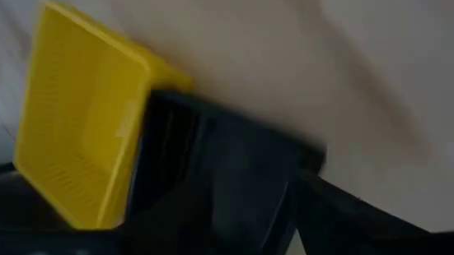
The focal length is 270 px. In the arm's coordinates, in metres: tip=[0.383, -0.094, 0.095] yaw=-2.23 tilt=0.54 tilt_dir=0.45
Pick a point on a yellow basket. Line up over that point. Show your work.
Yellow basket: pixel (95, 75)
Going straight down, the gripper lands at: (304, 150)
Gap right in the picture ≈ -0.196 m
Gap up in the picture ≈ 0.059 m
Picture right, in the arm's axes = (cos(yaw), sin(yaw)) = (cos(-2.23), sin(-2.23)) = (-0.612, -0.790)
Picture up, in the arm's axes = (-sin(yaw), cos(yaw)) = (0.790, -0.612)
Move = gap right × picture right + gap up × picture up = -0.196 × (-0.612, -0.790) + 0.059 × (0.790, -0.612) = (0.167, 0.119) m
Goal = tip + move = (0.383, -0.094) + (0.167, 0.119) = (0.550, 0.025) m
Distance to move = √(0.167² + 0.119²) = 0.205 m
Lined up before the move (within 0.02 m)? 0.205 ≥ 0.02, so no
